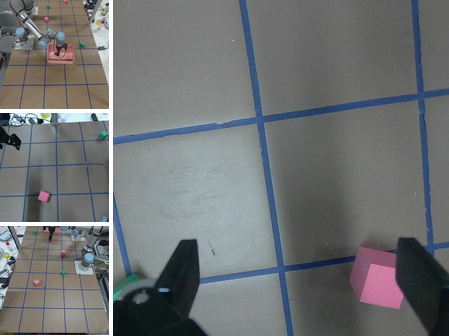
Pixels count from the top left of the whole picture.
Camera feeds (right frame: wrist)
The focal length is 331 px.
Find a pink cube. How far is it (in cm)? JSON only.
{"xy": [377, 279], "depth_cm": 46.5}
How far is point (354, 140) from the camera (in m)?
0.489
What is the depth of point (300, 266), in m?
0.519
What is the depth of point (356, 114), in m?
0.483
